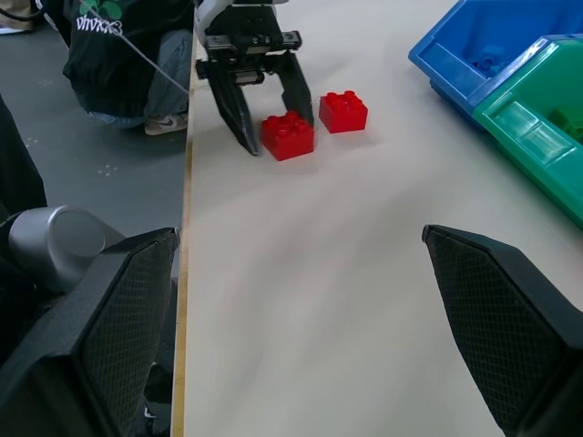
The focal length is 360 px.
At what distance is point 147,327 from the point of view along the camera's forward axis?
78 mm

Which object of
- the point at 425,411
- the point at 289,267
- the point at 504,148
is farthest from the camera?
the point at 504,148

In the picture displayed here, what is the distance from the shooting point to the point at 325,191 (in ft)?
0.789

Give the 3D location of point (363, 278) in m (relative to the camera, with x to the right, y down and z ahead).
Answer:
(0.041, 0.032, 0.189)

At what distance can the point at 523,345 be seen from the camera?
6.3cm

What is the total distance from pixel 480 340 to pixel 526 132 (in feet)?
0.689

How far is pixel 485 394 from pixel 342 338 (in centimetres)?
9.4

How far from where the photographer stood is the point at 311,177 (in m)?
0.251

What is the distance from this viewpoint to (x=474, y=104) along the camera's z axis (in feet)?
0.865

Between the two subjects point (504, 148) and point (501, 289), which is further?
point (504, 148)

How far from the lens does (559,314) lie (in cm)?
6.0

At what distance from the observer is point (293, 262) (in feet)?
0.649

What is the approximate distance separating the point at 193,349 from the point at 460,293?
121 mm

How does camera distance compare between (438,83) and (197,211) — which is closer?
(197,211)

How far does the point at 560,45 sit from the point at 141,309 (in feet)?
0.966

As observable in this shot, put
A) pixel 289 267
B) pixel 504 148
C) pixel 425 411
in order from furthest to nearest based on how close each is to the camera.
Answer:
pixel 504 148 → pixel 289 267 → pixel 425 411

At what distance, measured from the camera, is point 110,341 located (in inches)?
2.43

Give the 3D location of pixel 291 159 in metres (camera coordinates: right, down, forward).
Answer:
(0.004, -0.042, 0.265)

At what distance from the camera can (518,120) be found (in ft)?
0.780

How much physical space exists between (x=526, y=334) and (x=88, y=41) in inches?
51.21

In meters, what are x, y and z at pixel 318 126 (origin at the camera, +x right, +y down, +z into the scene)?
(0.027, -0.075, 0.298)

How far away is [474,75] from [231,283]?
0.244 meters

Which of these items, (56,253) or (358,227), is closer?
(358,227)
